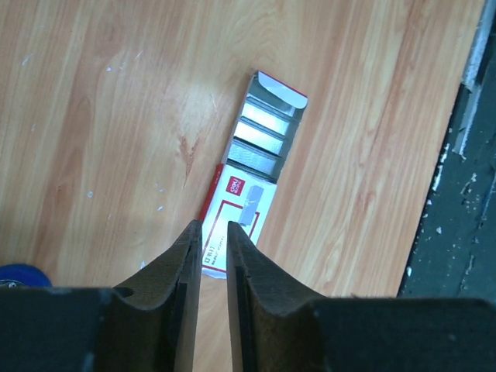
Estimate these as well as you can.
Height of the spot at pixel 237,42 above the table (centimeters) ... 0
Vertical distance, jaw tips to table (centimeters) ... 6
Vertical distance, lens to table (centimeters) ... 20
